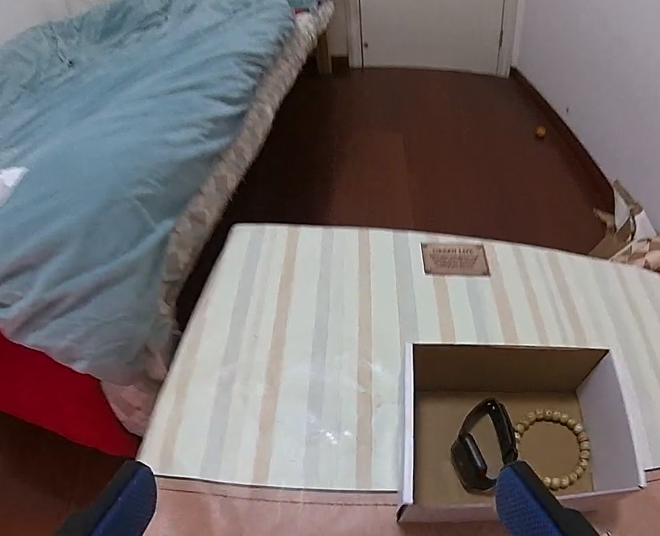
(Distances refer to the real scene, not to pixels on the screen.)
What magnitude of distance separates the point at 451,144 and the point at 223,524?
1530mm

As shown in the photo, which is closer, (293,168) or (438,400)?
(438,400)

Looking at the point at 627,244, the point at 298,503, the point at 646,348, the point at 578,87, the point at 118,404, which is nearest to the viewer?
the point at 298,503

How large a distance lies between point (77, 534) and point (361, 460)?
0.900 feet

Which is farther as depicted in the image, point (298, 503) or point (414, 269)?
point (414, 269)

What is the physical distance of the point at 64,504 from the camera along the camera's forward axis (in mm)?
646

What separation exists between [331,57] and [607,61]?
1509 mm

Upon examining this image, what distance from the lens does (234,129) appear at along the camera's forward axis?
648 mm

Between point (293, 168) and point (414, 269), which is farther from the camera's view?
point (293, 168)

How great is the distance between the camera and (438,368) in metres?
0.316

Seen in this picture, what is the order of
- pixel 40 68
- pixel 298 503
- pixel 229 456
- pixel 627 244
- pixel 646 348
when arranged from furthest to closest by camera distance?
pixel 40 68, pixel 627 244, pixel 646 348, pixel 229 456, pixel 298 503

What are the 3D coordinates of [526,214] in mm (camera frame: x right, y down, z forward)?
(625, -192, 1221)

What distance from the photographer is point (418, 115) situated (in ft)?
5.597

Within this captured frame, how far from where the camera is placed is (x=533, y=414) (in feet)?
1.014

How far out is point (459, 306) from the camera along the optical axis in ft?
1.334

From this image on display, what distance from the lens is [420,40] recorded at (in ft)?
6.767

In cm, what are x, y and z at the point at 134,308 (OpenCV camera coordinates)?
(-19.8, 3.6, 38.8)

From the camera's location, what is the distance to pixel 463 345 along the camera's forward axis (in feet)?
0.963

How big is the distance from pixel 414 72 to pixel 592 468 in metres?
2.267

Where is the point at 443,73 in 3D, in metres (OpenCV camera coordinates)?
(0.634, -1.131, 2.123)

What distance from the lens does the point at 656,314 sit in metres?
0.386

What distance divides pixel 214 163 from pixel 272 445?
1.418 ft

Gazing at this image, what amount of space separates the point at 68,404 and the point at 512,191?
136.7 cm
